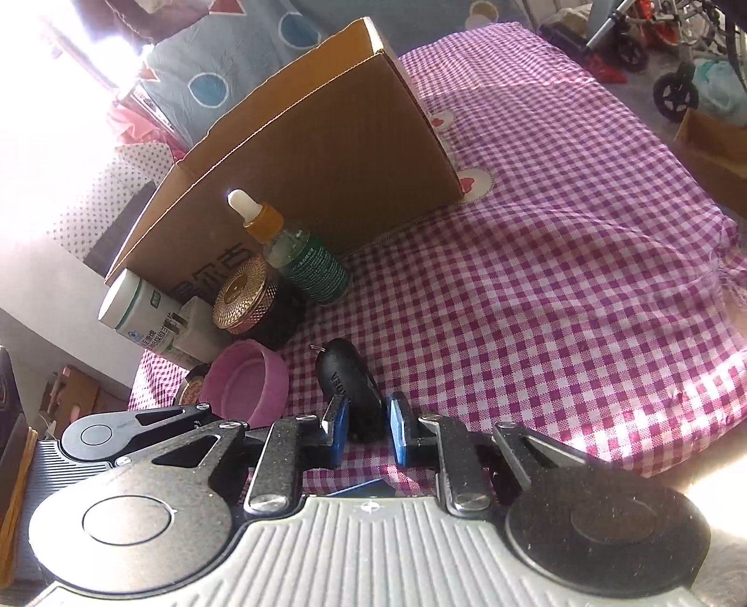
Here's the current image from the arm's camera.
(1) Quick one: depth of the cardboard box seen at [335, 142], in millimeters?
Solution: Maybe 172 mm.
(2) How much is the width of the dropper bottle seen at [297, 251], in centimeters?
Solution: Roughly 2.8 cm.
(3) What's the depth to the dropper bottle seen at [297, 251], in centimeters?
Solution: Looks like 19.0 cm.
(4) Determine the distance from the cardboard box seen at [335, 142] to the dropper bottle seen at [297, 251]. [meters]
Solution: About 0.065 m.
